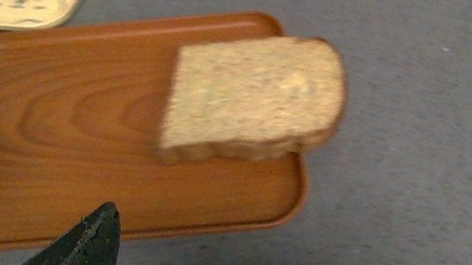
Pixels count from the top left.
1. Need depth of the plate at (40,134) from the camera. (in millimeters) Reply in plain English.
Estimated at 350 millimetres.
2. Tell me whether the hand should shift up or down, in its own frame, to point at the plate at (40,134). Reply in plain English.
It's down.
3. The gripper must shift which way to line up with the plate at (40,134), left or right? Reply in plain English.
My answer: left.
